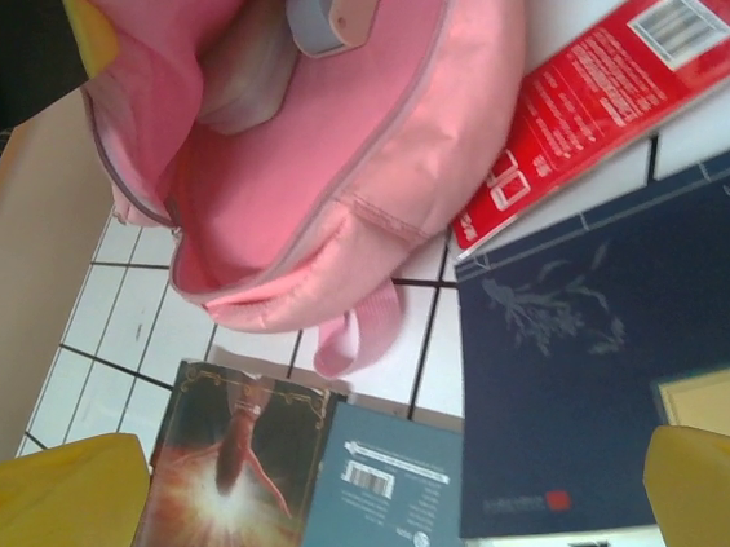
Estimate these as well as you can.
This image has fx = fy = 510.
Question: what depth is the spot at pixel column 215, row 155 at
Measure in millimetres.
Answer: Estimated at 382mm.

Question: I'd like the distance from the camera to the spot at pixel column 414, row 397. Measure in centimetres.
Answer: Around 26.3cm.

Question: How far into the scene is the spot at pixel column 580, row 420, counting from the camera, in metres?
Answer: Estimated at 0.181m.

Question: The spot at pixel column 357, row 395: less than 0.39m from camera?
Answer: Yes

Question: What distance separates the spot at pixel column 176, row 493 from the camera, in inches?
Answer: About 13.5in.

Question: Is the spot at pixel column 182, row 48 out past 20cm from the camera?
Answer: Yes

